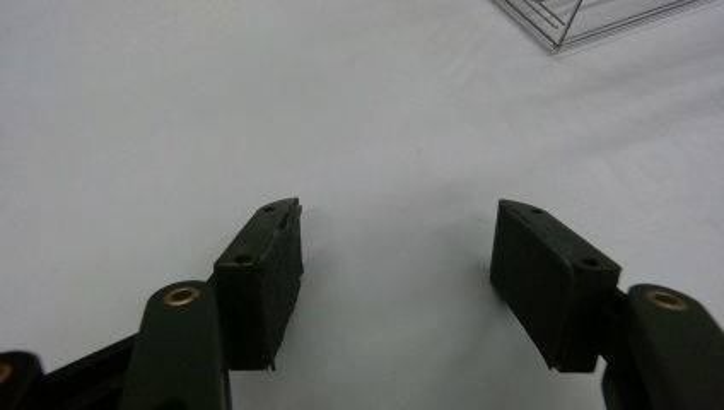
Of the two, the surface at <434, 163> and the surface at <200, 315>, the one nearest the camera is the surface at <200, 315>.
The surface at <123, 41> sits deeper in the scene than the surface at <560, 339>, by 0.10 m.
Going straight from the surface at <200, 315> to the surface at <123, 41> covers 0.17 m.
Looking through the camera, the surface at <519, 352> is about 0.10 m away.
The camera is separated from the surface at <45, 318> by 0.11 m.
